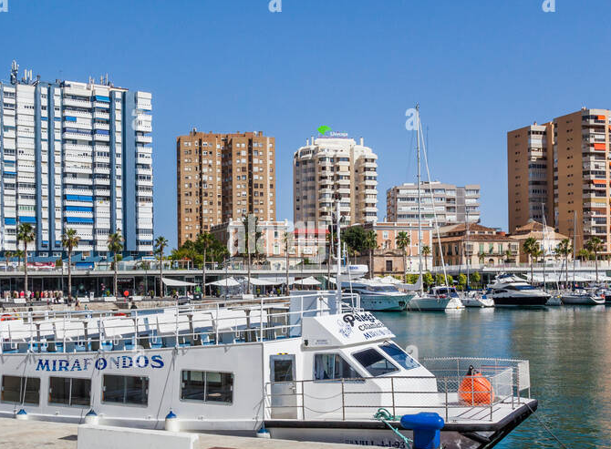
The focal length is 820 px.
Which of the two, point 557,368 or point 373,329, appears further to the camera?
point 557,368

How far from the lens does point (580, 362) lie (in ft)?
160

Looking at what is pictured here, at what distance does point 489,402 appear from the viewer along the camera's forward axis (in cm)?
1928

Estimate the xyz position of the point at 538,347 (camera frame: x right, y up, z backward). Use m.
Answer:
(16.94, -9.01, -59.47)

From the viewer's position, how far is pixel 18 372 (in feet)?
72.2

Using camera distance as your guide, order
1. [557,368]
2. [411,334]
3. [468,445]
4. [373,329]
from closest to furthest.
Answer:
[468,445], [373,329], [557,368], [411,334]

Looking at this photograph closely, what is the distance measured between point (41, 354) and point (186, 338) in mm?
4010

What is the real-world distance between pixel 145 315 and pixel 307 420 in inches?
259

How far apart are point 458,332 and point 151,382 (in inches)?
2449

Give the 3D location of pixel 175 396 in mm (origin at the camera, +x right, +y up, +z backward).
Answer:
(-3131, -4158, -19295)

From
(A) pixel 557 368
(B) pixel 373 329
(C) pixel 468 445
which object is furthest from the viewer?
(A) pixel 557 368

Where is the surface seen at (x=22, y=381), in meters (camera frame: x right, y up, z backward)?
(-7.80, -4.32, -21.94)

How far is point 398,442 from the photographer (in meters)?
16.8

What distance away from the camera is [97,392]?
66.9 feet

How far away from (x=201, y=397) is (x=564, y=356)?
126 feet

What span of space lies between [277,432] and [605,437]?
13.5 metres

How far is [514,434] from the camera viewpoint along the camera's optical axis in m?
26.3

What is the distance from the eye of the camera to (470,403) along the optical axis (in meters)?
19.3

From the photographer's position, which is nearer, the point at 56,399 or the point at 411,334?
the point at 56,399

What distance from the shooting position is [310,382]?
18772mm

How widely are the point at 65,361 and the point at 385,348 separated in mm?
8428

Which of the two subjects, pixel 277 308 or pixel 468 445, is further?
pixel 277 308

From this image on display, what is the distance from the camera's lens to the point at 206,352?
19.2 metres
